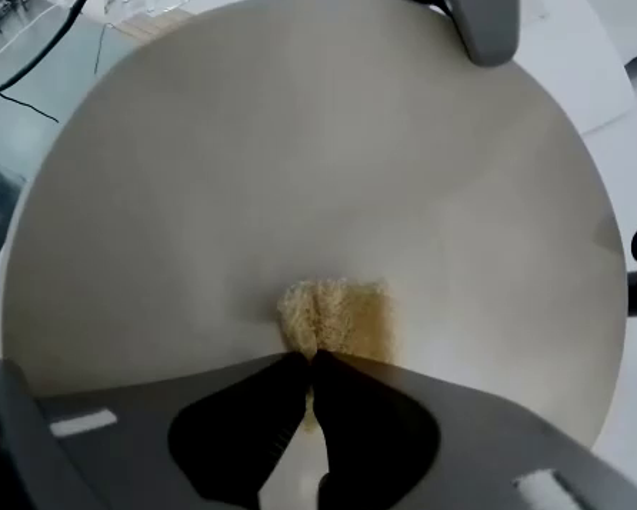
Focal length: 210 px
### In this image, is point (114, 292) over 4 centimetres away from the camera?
Yep

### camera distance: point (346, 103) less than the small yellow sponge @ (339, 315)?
Yep

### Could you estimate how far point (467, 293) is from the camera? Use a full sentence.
The camera sees point (467, 293) at a depth of 10.6 centimetres.

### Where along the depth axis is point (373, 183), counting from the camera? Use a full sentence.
The distance from the camera to point (373, 183) is 9.6 centimetres.

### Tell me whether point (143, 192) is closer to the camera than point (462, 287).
Yep

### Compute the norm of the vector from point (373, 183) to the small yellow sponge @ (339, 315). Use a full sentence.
Going straight from point (373, 183) to the small yellow sponge @ (339, 315) covers 6.9 centimetres.

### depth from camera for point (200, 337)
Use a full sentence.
In camera coordinates, point (200, 337) has a depth of 9.6 centimetres.

